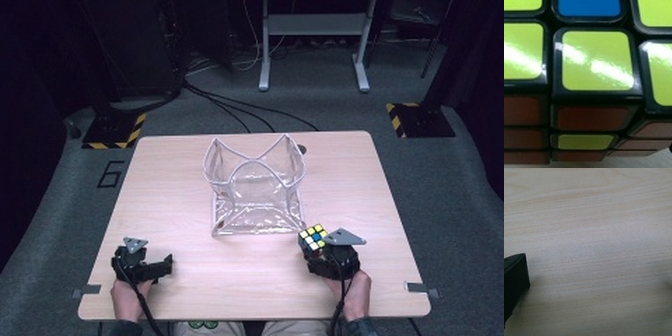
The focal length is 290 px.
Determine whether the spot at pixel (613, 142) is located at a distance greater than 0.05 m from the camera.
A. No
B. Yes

B

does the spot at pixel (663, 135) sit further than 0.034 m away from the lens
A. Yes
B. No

A

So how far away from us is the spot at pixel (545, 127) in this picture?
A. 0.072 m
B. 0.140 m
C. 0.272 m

A

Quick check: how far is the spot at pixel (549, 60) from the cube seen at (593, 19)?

0.015 m

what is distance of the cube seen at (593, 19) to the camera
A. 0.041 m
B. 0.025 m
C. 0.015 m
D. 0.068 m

D

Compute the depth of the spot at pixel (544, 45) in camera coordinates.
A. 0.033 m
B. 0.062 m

B

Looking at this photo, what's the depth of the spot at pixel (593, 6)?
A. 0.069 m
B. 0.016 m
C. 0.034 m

A

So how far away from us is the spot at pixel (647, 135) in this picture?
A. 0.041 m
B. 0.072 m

B

